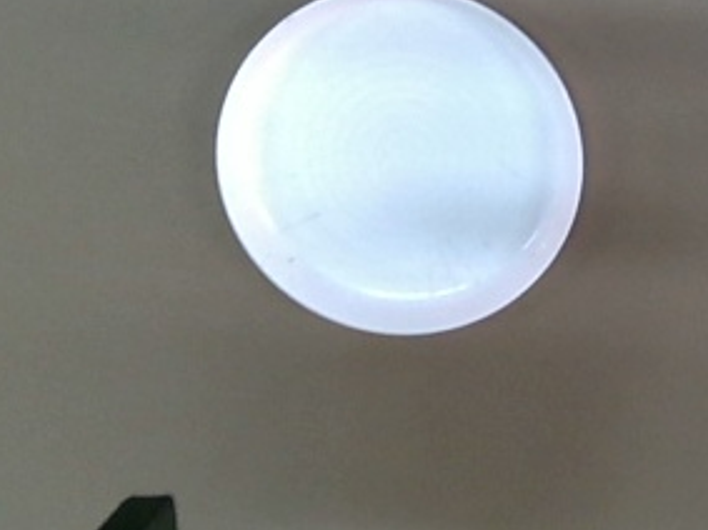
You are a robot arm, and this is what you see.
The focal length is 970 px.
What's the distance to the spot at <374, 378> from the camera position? approx. 55.9 centimetres
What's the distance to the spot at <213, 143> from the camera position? approx. 52.3 centimetres
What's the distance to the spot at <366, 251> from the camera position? approx. 52.9 centimetres
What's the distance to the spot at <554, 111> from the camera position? approx. 47.5 centimetres
